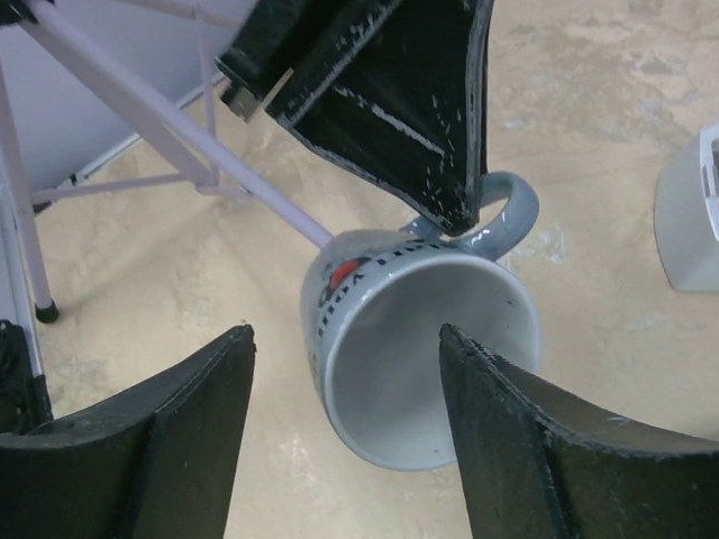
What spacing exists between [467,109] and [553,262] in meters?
0.244

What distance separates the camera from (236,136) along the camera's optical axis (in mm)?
499

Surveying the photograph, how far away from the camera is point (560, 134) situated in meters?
0.393

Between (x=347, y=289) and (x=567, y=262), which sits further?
(x=567, y=262)

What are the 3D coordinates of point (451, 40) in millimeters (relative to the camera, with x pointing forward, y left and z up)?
(133, -25, 62)

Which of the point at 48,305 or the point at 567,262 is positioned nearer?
the point at 567,262

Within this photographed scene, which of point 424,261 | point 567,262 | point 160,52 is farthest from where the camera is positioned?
point 160,52

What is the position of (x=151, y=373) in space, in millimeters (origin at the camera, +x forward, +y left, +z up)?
(432, 188, -94)

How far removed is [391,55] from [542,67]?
335mm

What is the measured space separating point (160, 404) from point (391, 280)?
6.4 centimetres

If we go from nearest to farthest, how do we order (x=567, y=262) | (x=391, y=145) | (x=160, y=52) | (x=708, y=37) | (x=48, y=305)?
(x=391, y=145), (x=567, y=262), (x=708, y=37), (x=48, y=305), (x=160, y=52)

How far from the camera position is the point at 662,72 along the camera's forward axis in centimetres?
38.5

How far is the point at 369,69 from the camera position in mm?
142

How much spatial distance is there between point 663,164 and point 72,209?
0.573 meters

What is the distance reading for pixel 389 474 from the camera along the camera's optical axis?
1.124 feet

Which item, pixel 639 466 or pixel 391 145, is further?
pixel 391 145

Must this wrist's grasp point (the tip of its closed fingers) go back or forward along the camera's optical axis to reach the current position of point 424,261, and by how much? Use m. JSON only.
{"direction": "back", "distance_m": 0.018}

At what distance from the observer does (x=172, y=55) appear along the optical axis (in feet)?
1.779

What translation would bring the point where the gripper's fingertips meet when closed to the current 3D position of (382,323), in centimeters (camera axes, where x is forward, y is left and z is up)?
(0.5, -1.2, 1.1)

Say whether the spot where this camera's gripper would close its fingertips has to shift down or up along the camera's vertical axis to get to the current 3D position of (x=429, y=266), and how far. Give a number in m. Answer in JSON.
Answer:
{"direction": "up", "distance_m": 0.029}

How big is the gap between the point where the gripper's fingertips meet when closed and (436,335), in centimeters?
3.4

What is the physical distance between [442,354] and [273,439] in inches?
10.59

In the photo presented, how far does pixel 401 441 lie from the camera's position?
0.147 metres

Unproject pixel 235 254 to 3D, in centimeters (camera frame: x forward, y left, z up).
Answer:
(44.8, 11.5, 1.4)

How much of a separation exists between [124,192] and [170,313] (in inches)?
6.50

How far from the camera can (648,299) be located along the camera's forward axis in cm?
33.3

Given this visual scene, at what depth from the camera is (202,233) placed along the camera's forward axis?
1.537 feet
